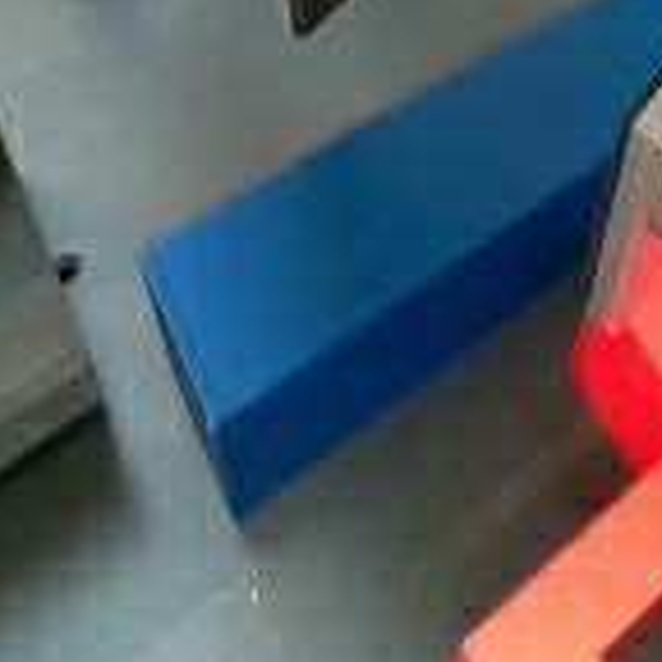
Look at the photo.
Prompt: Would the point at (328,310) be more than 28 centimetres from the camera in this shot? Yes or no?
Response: no

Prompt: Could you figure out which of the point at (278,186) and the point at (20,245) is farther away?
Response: the point at (20,245)

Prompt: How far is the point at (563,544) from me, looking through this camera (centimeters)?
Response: 16.6 centimetres

